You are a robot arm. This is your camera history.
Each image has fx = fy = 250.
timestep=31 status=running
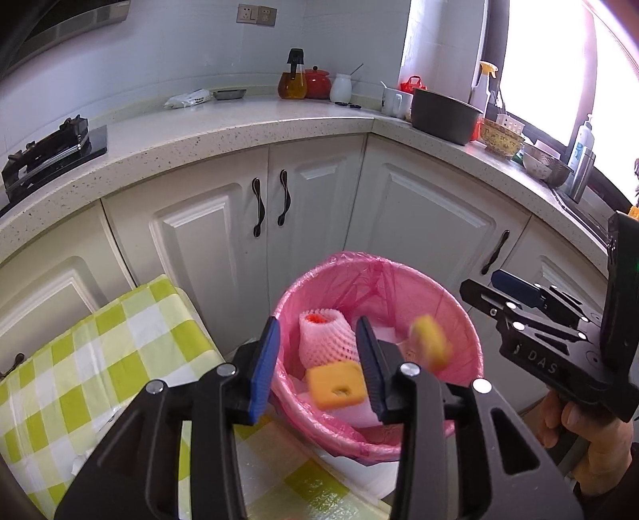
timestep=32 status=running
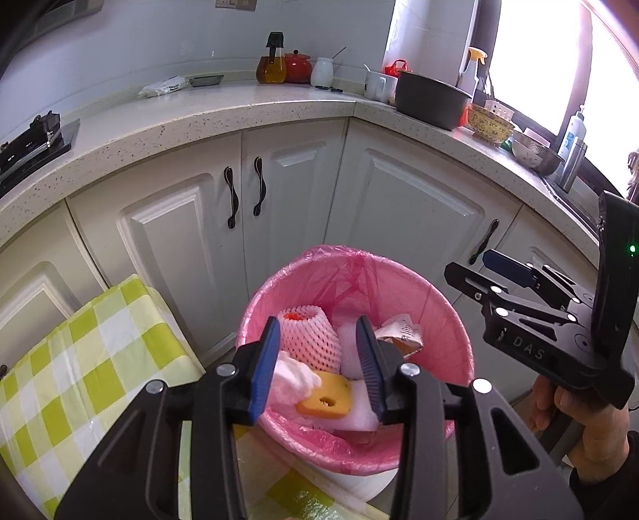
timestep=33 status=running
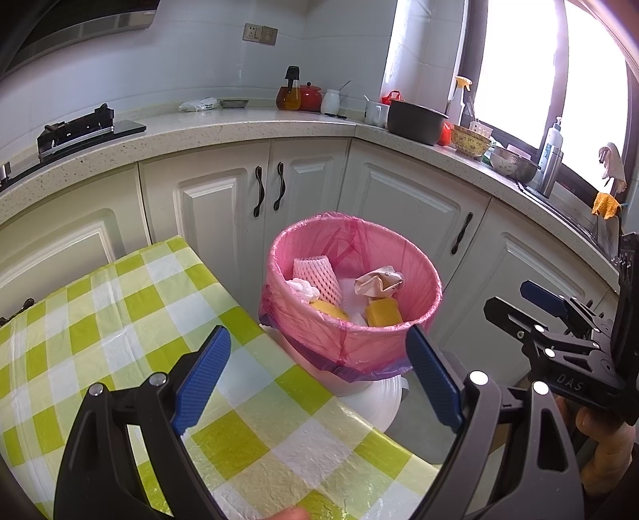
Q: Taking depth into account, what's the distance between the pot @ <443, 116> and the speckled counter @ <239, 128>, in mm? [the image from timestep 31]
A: 429 mm
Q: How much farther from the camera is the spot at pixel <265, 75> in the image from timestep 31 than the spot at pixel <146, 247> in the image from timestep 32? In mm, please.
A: 452 mm
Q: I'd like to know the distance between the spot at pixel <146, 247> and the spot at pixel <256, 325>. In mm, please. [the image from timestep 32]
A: 252 mm
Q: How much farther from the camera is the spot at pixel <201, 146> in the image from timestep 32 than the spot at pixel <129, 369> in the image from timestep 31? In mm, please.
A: 88 mm
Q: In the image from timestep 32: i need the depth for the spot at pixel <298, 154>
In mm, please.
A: 496 mm
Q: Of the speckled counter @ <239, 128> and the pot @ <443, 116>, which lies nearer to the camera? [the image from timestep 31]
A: the speckled counter
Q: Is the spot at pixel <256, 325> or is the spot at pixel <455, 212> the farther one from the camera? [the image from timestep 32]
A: the spot at pixel <455, 212>
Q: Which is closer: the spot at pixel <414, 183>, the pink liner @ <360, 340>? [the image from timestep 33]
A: the pink liner @ <360, 340>
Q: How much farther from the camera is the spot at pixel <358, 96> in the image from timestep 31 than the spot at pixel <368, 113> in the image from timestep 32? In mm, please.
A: 251 mm
